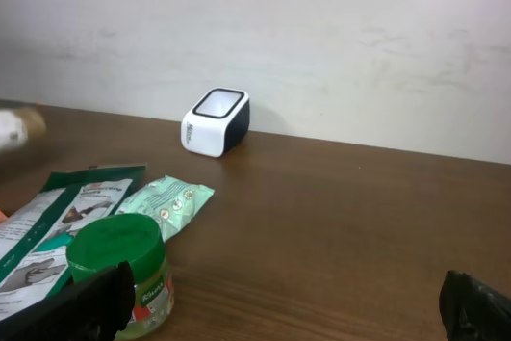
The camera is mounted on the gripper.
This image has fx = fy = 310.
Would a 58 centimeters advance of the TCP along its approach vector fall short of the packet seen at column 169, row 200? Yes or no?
No

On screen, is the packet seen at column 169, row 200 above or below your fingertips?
Above

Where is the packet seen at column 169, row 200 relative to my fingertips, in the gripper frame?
Left 0.125 meters, then down 0.105 meters, then forward 0.235 meters

